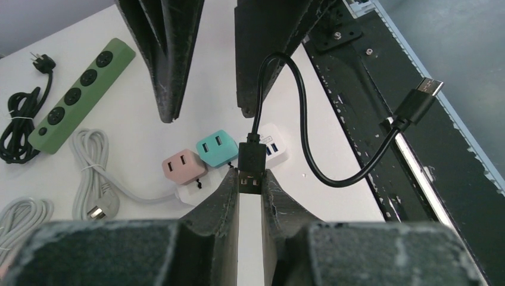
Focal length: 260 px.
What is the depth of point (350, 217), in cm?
31.0
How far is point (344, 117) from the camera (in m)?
0.35
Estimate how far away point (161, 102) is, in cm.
12.8
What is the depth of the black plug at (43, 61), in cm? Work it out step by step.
Actual size ≈ 4.2 cm
Opposite edges: (43, 73), (44, 54)
Apparent size = sqrt((44 - 43)^2 + (73 - 54)^2) = 19 px
Depth = focal length * actual size / apparent size = 260 * 4.2 / 19 = 57.5 cm
